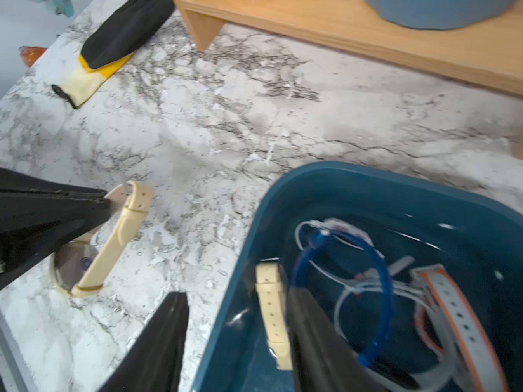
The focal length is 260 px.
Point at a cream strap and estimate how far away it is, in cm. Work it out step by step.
Position in the image: (135, 207)
Endpoints: (92, 294), (135, 181)
Size in pixels = sqrt((135 - 92)^2 + (294 - 181)^2) = 121 px
Actual size: about 7.1 cm
Depth = focal length * actual size / size in pixels = 260 * 7.1 / 121 = 15.3 cm
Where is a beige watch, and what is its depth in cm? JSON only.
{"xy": [81, 267], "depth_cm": 16.3}
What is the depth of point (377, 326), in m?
0.19
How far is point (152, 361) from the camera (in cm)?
6.3
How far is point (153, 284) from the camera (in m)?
0.26
